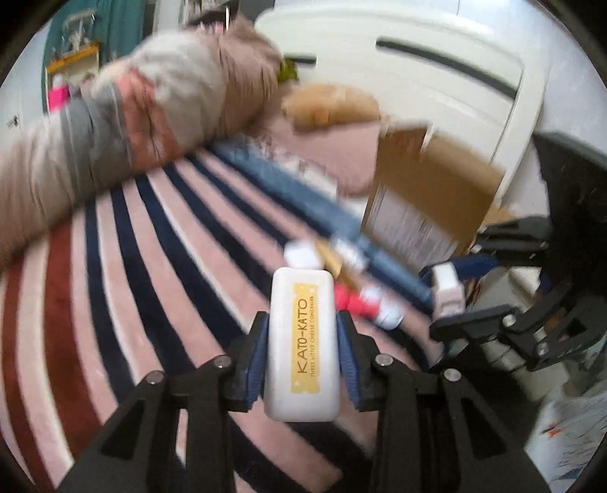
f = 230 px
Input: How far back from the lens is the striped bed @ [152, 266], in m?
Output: 0.271 m
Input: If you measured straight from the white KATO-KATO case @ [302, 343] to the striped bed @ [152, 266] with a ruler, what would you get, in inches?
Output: 10.4 in
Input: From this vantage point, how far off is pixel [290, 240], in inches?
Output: 13.3 in
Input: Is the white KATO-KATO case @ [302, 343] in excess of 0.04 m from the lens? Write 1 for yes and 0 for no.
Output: 1
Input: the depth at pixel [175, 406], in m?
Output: 0.063 m
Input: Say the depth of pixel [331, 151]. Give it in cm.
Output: 46.4 cm
